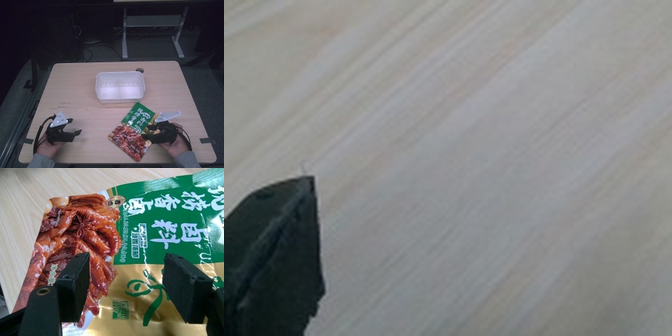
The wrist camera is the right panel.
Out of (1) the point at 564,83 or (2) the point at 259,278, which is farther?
(1) the point at 564,83

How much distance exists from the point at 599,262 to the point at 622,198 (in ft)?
0.065

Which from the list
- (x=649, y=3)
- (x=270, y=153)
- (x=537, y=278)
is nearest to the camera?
(x=537, y=278)

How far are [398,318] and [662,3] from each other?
13.1 cm

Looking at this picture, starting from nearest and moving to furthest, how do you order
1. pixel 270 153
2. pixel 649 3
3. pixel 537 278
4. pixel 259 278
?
pixel 259 278 → pixel 537 278 → pixel 270 153 → pixel 649 3

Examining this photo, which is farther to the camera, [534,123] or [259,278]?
[534,123]

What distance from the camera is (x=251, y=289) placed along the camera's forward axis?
71mm

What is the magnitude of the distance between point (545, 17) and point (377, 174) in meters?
0.077

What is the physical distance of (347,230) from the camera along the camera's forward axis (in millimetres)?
150

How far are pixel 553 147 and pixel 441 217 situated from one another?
0.037 m

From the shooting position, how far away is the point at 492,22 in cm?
18.6

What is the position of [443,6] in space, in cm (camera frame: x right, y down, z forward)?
(-0.1, -5.3, 19.1)

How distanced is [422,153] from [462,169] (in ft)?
0.040

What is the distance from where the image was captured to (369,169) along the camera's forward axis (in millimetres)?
159

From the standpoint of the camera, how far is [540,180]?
15.6cm

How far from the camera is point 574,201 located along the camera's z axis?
152mm

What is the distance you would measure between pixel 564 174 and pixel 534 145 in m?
0.012

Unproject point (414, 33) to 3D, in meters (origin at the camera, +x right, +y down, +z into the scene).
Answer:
(-0.010, -0.043, 0.185)

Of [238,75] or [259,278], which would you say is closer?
[259,278]

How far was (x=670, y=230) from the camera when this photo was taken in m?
0.147

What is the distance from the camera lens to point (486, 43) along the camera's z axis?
18.1 centimetres

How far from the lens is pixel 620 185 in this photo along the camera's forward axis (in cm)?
15.4

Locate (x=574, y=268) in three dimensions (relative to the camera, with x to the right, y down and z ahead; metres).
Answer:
(0.031, 0.025, 0.143)
